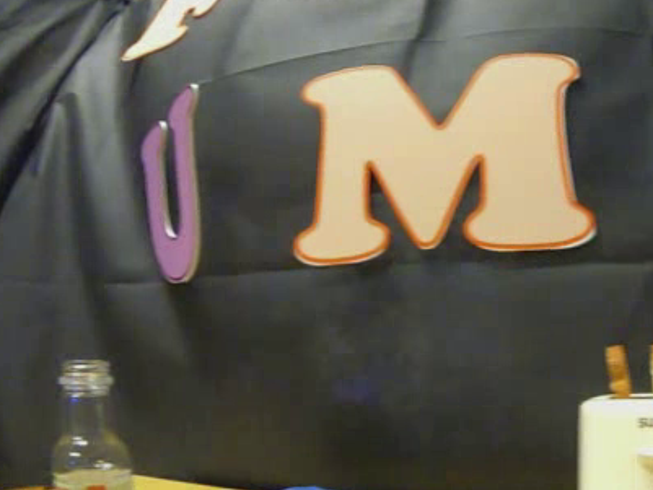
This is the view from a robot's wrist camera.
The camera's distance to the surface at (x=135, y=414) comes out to 82.4 centimetres.
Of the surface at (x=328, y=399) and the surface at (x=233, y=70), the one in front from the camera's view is the surface at (x=328, y=399).
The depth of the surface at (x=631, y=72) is 64.8 centimetres.
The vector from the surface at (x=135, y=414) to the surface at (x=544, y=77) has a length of 86.5 centimetres.
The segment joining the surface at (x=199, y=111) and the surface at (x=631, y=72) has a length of 69.2 centimetres.
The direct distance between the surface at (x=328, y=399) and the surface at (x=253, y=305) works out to 19.0 centimetres.
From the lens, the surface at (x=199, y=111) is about 90.4 centimetres away.
